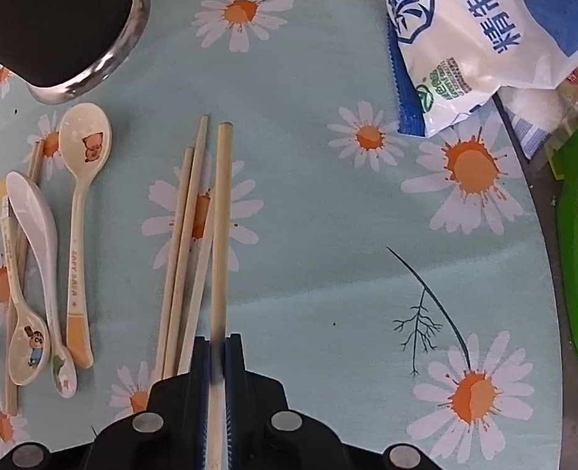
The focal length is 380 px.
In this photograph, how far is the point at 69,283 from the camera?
18.5 cm

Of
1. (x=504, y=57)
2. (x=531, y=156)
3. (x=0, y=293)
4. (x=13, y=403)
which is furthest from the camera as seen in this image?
(x=0, y=293)

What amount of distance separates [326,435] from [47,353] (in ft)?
0.595

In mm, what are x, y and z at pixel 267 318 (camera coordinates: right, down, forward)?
(-10, 38, 173)

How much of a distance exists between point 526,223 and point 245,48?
6.90 inches

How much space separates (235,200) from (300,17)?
0.386ft

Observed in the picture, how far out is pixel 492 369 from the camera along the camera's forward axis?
5.88 inches

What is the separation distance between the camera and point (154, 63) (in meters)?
0.214

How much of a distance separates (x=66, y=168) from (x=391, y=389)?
0.742 feet

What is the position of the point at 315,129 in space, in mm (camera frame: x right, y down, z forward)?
(14, -52, 186)

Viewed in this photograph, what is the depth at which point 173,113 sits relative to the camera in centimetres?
20.4

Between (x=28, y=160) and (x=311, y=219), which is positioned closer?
(x=311, y=219)

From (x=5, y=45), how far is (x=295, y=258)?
21.3 cm

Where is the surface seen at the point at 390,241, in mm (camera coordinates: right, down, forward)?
(46, 2, 169)

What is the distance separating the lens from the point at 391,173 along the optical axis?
175 mm

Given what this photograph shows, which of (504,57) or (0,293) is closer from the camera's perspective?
(504,57)

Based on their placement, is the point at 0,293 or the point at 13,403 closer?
the point at 13,403

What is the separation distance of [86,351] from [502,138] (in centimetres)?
24.3

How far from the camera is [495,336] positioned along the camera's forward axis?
0.152 m

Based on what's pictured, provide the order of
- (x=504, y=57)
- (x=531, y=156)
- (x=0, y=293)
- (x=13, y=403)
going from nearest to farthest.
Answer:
1. (x=504, y=57)
2. (x=531, y=156)
3. (x=13, y=403)
4. (x=0, y=293)

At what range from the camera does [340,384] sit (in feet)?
0.529

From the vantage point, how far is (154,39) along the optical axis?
219mm

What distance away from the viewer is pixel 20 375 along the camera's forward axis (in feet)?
0.594
